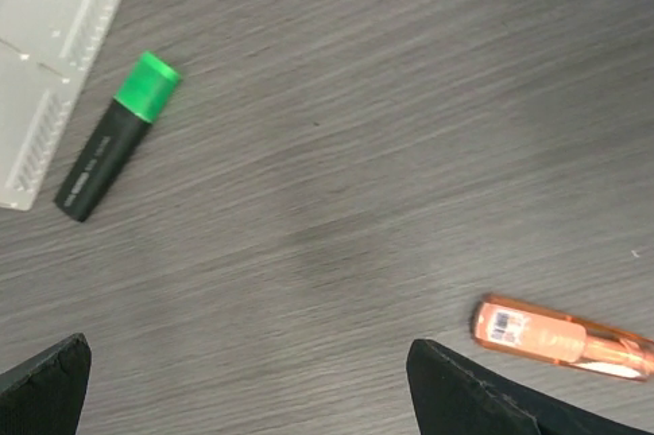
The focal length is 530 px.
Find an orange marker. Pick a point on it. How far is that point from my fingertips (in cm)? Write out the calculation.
Where the fingertips would meet: at (253, 345), depth ≈ 14.9 cm
Orange marker: at (509, 325), depth ≈ 25.6 cm
Ahead = object depth − fingertip depth = 25.6 − 14.9 = 10.7 cm
Right of the fingertips ≈ 12.1 cm
Down from the fingertips ≈ 0.4 cm
Distance = √(ahead² + right² + down²) = √(10.7² + 12.1² + 0.4²) = 16.2 cm
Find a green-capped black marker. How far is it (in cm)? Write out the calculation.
Position in the image: (139, 101)
Edges: (66, 214), (163, 63)
Apparent size = √((163 − 66)² + (214 − 63)²) = 179 px
Real size ≈ 10.3 cm
Depth = focal length × real size ÷ apparent size = 530 × 10.3 ÷ 179 = 30.5 cm
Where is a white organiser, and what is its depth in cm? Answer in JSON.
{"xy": [35, 24], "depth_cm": 26.8}
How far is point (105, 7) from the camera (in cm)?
30.6
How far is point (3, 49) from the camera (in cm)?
25.7
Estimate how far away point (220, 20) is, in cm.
30.1
